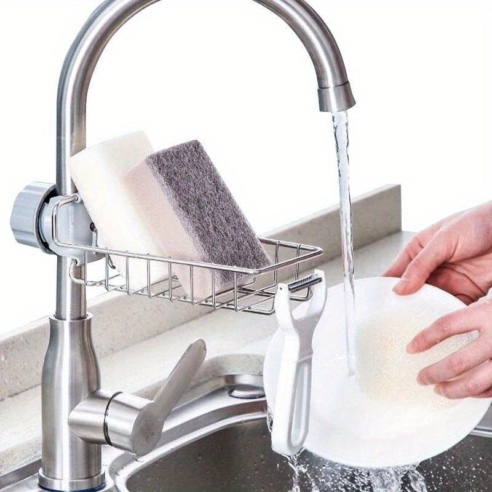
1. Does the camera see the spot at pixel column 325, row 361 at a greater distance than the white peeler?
yes
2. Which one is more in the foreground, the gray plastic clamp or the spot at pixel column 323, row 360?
the gray plastic clamp
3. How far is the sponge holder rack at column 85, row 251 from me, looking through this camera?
approximately 4.1ft
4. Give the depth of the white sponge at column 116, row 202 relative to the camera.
approximately 4.0ft
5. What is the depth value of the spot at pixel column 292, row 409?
approximately 3.9ft
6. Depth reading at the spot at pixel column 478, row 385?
approximately 4.7ft
